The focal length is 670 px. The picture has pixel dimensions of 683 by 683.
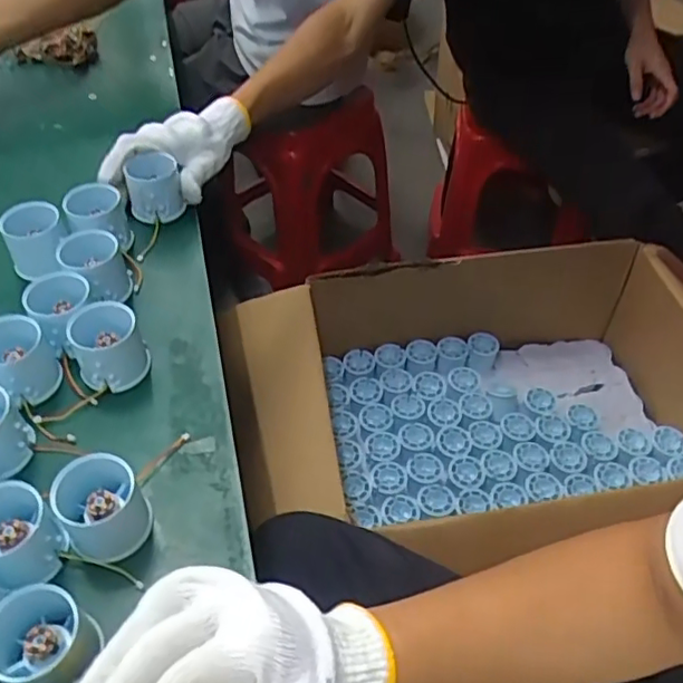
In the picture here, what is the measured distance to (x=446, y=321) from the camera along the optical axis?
120.1 centimetres

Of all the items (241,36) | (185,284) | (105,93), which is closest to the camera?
(185,284)

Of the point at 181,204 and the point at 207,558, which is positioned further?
the point at 181,204

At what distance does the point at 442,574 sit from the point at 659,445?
636mm

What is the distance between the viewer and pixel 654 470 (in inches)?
40.54

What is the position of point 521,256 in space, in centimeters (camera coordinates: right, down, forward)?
(29.5, -14.0, 108.9)

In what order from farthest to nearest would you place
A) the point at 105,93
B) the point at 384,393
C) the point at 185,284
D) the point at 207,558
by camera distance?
the point at 384,393, the point at 105,93, the point at 185,284, the point at 207,558

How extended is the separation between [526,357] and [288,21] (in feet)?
2.472

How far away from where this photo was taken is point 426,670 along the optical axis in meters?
0.393

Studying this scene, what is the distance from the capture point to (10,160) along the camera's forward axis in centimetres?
78.5

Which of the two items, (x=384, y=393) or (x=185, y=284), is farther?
(x=384, y=393)

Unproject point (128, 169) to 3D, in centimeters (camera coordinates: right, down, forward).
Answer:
(-21.1, -17.2, 66.3)

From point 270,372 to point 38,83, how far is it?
50.5cm

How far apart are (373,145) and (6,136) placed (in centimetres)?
88.4

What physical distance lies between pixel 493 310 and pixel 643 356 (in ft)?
1.217

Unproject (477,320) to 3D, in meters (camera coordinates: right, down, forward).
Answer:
(0.248, -0.038, 1.220)

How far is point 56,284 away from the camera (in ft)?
1.820

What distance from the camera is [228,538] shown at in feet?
1.494

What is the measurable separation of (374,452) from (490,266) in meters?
0.360

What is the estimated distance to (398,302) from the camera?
3.720ft

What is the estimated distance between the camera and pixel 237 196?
1776mm

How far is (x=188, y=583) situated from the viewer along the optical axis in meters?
0.356

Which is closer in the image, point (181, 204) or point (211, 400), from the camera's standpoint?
point (211, 400)
